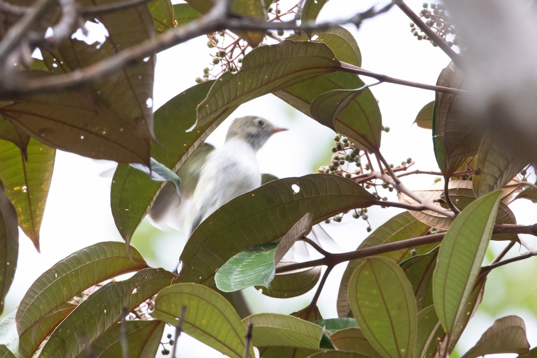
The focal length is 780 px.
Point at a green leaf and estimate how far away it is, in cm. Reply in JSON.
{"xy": [266, 215], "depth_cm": 39.6}
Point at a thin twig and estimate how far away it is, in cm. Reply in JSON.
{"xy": [363, 253], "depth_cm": 38.8}
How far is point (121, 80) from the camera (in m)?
0.34
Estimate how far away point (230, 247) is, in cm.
39.4
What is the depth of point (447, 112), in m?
0.39
